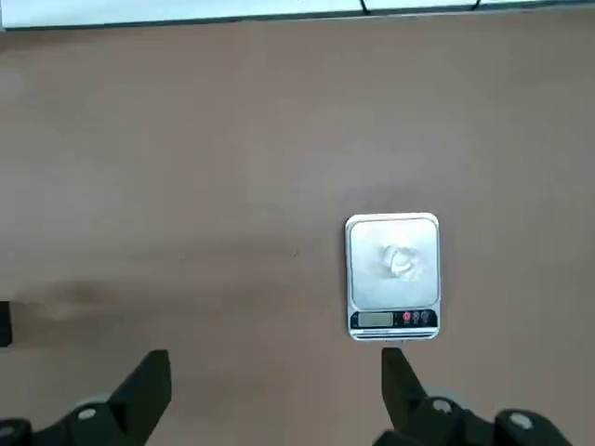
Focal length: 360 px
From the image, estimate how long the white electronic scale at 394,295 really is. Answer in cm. Around 20.4 cm long.
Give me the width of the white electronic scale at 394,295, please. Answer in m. Something like 0.145 m.
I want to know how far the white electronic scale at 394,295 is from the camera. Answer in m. About 0.562 m.
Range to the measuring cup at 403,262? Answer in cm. Roughly 55.5 cm from the viewpoint.
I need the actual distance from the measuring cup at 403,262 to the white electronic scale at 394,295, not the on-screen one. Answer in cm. ~5.5 cm
